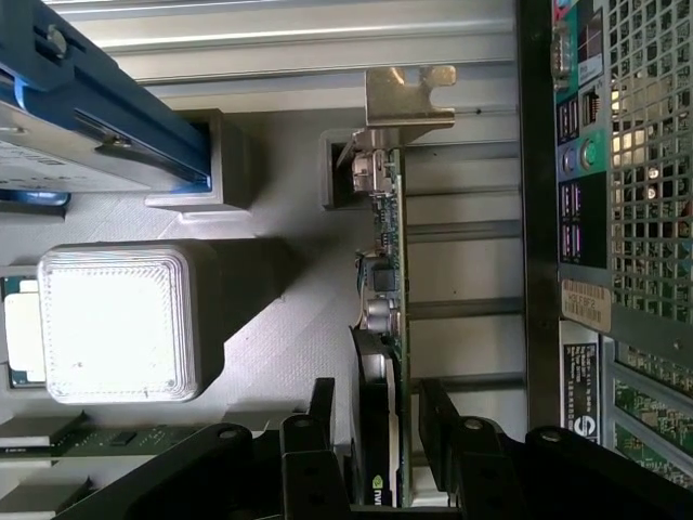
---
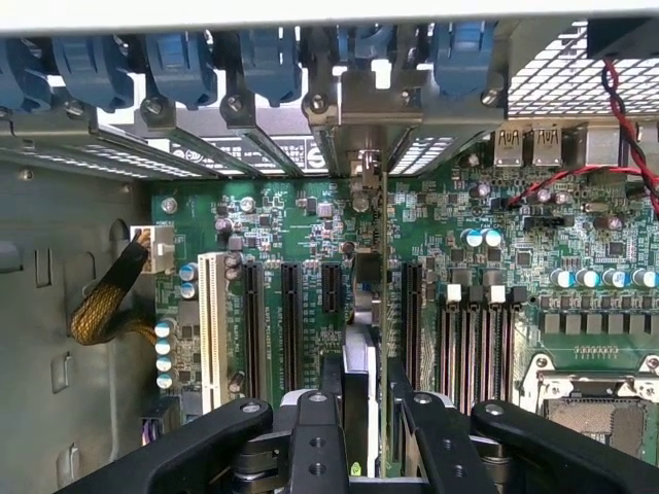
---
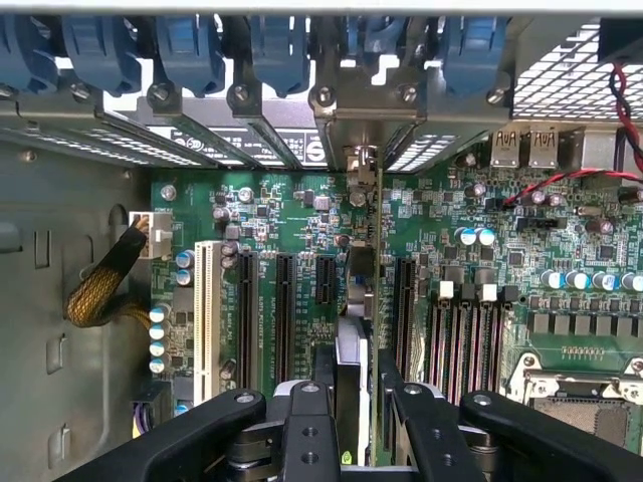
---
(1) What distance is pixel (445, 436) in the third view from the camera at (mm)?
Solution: 82 millimeters
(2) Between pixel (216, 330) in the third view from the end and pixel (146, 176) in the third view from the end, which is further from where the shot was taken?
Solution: Pixel (146, 176) in the third view from the end
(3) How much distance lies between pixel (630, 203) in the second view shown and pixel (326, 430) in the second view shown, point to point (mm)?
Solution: 199 millimeters
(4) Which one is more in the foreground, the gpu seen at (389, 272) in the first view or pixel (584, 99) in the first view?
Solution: The gpu seen at (389, 272) in the first view
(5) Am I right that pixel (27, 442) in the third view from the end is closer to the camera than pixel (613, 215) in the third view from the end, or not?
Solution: No
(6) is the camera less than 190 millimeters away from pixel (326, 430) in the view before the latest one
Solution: Yes
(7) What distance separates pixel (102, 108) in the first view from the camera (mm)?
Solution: 101 millimeters
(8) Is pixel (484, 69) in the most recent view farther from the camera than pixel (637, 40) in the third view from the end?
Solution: No
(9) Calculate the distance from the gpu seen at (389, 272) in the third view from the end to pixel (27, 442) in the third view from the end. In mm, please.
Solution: 187 millimeters
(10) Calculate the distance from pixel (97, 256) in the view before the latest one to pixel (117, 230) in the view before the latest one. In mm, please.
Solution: 20 millimeters
